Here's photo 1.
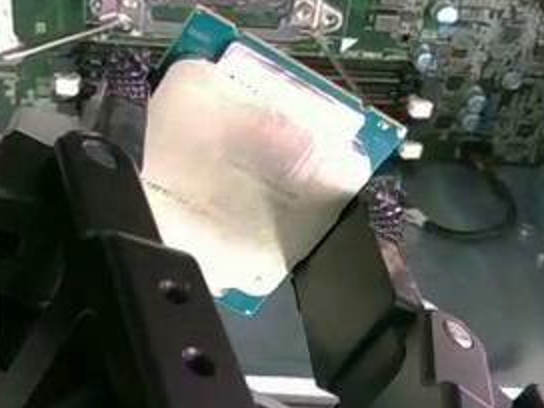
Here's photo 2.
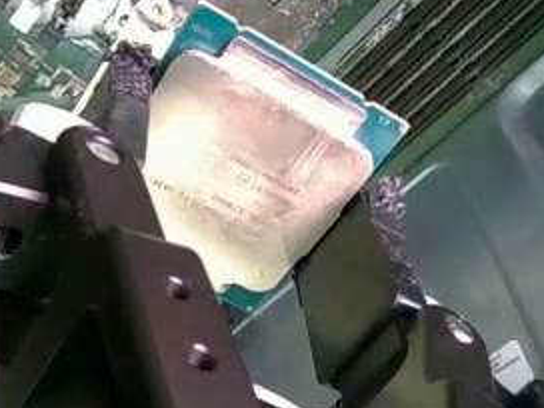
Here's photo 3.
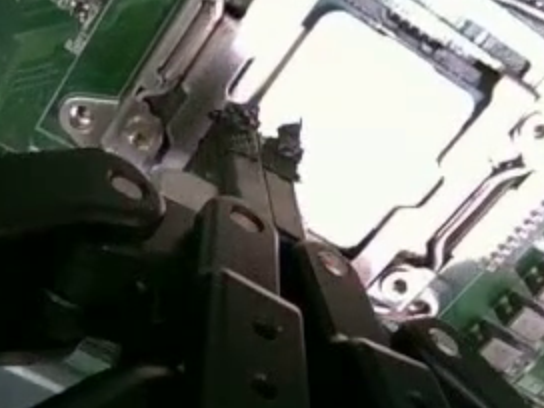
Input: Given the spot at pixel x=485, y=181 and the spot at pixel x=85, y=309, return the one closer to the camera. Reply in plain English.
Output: Weighing the spot at pixel x=485, y=181 against the spot at pixel x=85, y=309 for camera distance, the nearer is the spot at pixel x=85, y=309.
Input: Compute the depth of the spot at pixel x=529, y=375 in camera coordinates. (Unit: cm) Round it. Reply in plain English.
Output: Along the camera's viewing axis, the spot at pixel x=529, y=375 is 21 centimeters out.
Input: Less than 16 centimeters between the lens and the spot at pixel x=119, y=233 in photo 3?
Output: yes
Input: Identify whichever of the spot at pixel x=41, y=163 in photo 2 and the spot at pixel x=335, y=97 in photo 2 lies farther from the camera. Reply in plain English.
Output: Of the two, the spot at pixel x=41, y=163 in photo 2 and the spot at pixel x=335, y=97 in photo 2, the farther is the spot at pixel x=335, y=97 in photo 2.
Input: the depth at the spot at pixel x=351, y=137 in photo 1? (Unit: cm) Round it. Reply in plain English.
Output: The depth of the spot at pixel x=351, y=137 in photo 1 is 14 centimeters.
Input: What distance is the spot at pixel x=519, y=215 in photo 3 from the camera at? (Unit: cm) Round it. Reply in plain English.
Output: Looking through the camera, the spot at pixel x=519, y=215 in photo 3 is about 19 centimeters away.
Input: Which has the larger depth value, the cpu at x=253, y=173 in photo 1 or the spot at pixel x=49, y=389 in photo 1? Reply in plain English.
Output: Looking at the cpu at x=253, y=173 in photo 1 and the spot at pixel x=49, y=389 in photo 1, the one further back is the cpu at x=253, y=173 in photo 1.
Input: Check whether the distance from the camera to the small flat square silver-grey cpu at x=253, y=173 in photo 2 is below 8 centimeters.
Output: no
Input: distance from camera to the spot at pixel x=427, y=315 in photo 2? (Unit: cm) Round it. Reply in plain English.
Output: From the look of it, the spot at pixel x=427, y=315 in photo 2 is 13 centimeters from the camera.
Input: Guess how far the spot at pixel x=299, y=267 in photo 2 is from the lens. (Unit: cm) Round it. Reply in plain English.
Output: Measured from the camera, the spot at pixel x=299, y=267 in photo 2 is 16 centimeters away.
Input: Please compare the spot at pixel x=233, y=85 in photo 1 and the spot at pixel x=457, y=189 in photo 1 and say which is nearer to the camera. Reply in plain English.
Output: Of the spot at pixel x=233, y=85 in photo 1 and the spot at pixel x=457, y=189 in photo 1, nearest the camera position is the spot at pixel x=233, y=85 in photo 1.
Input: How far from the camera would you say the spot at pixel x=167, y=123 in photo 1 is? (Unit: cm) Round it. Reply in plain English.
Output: The camera is separated from the spot at pixel x=167, y=123 in photo 1 by 14 centimeters.
